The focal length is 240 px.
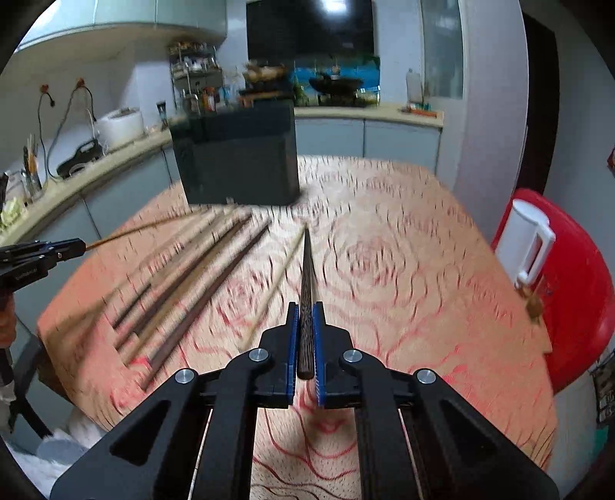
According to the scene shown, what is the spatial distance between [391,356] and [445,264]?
14.8cm

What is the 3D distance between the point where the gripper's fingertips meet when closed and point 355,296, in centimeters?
10.7

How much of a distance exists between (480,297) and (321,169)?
1.403ft

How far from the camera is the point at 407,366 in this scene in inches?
6.33

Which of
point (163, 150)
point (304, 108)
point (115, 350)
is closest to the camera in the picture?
point (115, 350)

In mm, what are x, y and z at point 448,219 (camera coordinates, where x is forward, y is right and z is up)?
(335, 234, 54)

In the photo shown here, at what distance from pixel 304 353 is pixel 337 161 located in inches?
21.60

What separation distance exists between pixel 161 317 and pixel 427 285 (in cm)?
28.1

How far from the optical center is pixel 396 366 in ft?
0.532

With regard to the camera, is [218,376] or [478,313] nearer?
[218,376]

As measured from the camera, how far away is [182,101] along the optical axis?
1171 millimetres

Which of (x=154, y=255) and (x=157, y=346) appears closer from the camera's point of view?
(x=157, y=346)

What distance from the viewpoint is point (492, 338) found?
164 mm

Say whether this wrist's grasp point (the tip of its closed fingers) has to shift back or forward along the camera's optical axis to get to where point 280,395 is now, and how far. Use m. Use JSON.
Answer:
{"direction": "back", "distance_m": 0.065}

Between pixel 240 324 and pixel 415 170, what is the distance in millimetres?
535

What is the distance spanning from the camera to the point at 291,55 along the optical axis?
1.235 metres

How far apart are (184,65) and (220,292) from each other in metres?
1.591

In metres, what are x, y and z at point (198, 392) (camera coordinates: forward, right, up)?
(0.062, -0.035, -0.046)

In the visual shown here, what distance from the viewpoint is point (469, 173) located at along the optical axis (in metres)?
0.751

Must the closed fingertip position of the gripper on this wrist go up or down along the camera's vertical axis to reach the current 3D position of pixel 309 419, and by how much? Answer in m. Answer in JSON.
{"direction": "down", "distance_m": 0.078}

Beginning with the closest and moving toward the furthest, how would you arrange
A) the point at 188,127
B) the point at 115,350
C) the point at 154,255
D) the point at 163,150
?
1. the point at 115,350
2. the point at 154,255
3. the point at 188,127
4. the point at 163,150

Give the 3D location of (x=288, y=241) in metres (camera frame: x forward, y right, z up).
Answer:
(0.301, -0.021, 0.014)

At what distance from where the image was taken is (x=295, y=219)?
1.128ft

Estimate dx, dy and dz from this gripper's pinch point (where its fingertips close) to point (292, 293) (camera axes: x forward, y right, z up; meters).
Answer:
(0.102, -0.014, -0.004)

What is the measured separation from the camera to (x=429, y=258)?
10.32 inches

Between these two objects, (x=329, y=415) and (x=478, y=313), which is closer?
(x=329, y=415)

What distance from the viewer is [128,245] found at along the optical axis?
0.320 meters
